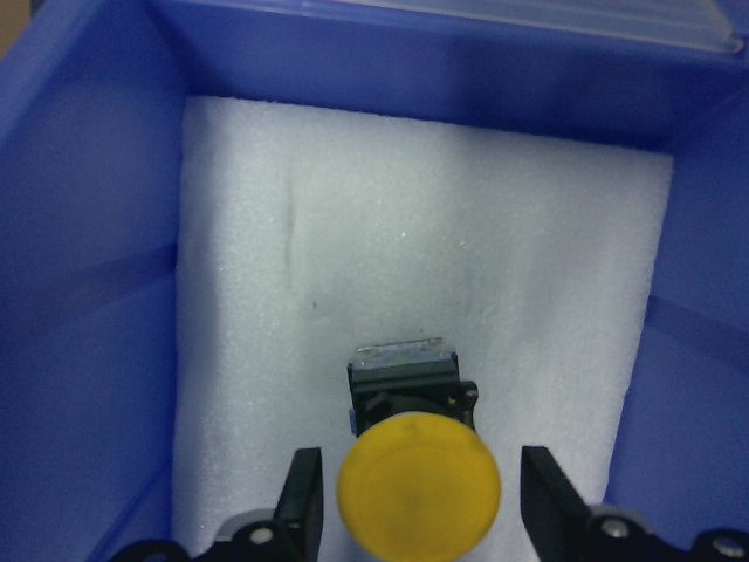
lateral offset of the yellow button from the gripper fingers in centimeters? Digits only. Positive means right. -0.3
Tell me how far into the scene the yellow button sits, measured from the camera. I need it in centimeters. Digits only. 12.2
